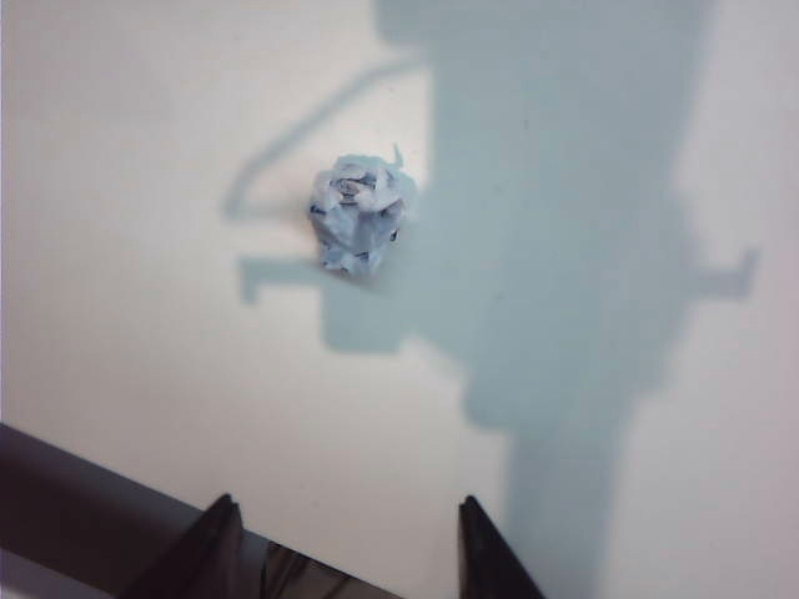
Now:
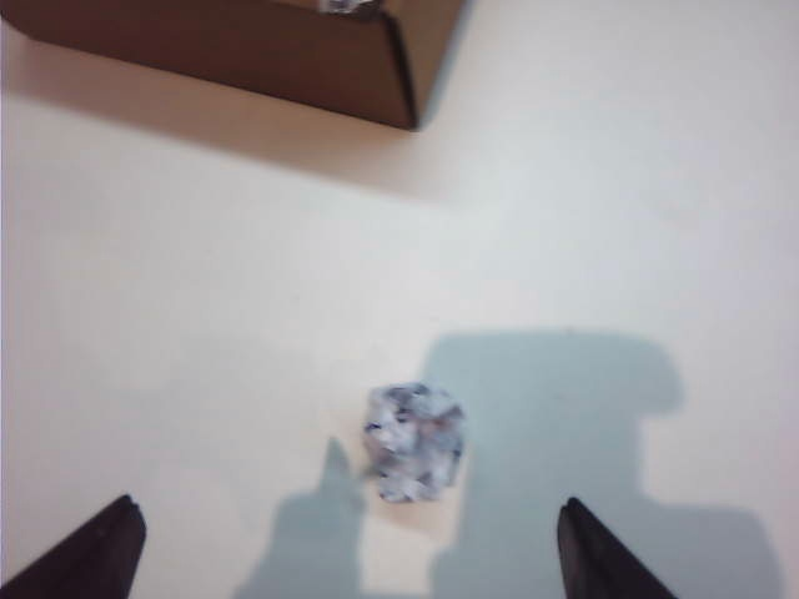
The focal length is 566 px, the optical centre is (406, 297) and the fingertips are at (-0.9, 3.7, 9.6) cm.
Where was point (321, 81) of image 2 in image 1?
out of view
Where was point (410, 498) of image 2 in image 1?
[347, 270]
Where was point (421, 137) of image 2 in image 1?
out of view
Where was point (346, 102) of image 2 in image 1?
out of view
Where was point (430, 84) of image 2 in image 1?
out of view
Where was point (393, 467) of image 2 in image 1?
[335, 242]
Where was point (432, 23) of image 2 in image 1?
out of view
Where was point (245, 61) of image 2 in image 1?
out of view
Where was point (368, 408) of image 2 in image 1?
[315, 190]
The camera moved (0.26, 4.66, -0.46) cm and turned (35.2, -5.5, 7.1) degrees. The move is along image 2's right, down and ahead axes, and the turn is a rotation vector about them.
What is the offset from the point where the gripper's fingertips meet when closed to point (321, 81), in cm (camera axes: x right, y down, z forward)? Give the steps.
Match in image 1: out of view, so can't triangulate
Estimated depth ~ 21.8 cm
Right of the camera = (x - centre x) * depth / focal length = (321 - 406) * 21.8 / 566 = -3.3 cm
Down from the camera = (y - centre y) * depth / focal length = (81 - 297) * 21.8 / 566 = -8.3 cm
Offset = (right, down, depth) - fingertips = (-3.3, -8.3, 21.8) - (-0.9, 3.7, 9.6) = (-2.4, -12.0, 12.2) cm
If I closed now, would that point be between the fingertips? no
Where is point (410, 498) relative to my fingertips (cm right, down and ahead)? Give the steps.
Match in image 1: (347, 270)
Lens distortion: small
Without the rotation = (347, 270) rotated by (-35.2, 5.5, -7.1) degrees = (419, 661)
Disparity in y = 661 - 498 = 163 px
Pixels from centre = 661 - 297 = 364 px
Depth = (focal length * move down - pixels from centre * move ahead) / disparity = (566 * 4.66 - 364 * (-0.46)) / 163 = (2637.56 - (-167.44)) / 163 = 2805 / 163 = 17.2 cm
Right of the camera = (x - centre x) * depth / focal length = (410 - 406) * 17.2 / 566 = 0.1 cm
Down from the camera = (y - centre y) * depth / focal length = (498 - 297) * 17.2 / 566 = 6.1 cm
Offset = (right, down, depth) - fingertips = (0.1, 6.1, 17.2) - (-0.9, 3.7, 9.6) = (1.0, 2.4, 7.6) cm
If I closed now, would that point be between the fingertips? no
